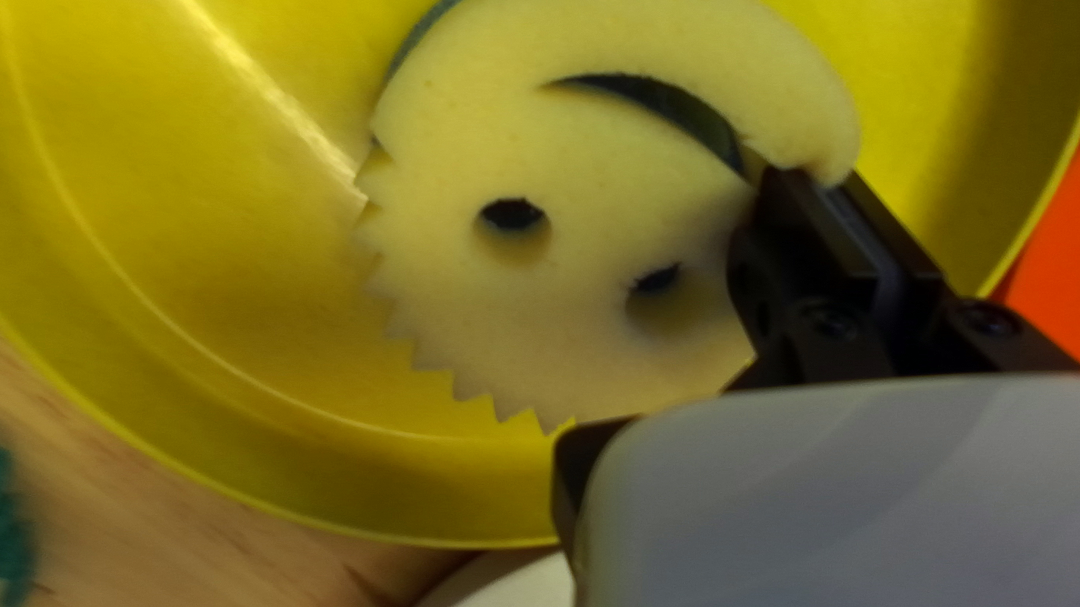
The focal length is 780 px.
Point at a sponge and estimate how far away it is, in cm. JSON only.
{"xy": [546, 227], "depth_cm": 16.0}
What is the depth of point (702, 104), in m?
0.146
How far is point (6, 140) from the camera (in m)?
0.168
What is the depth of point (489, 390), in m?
0.173
